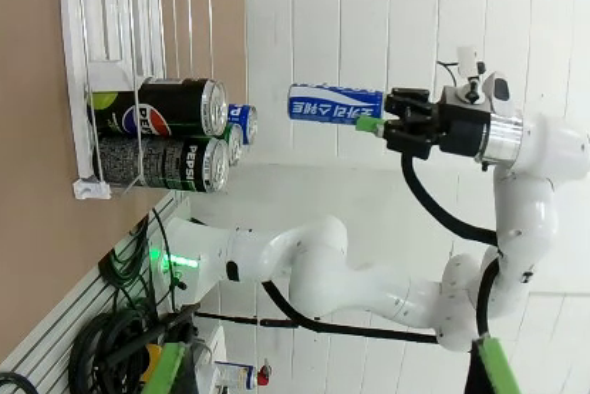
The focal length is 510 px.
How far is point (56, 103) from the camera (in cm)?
46.5
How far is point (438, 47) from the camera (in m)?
1.79
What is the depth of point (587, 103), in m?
1.69
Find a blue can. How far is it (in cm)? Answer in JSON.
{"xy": [312, 101], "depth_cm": 69.6}
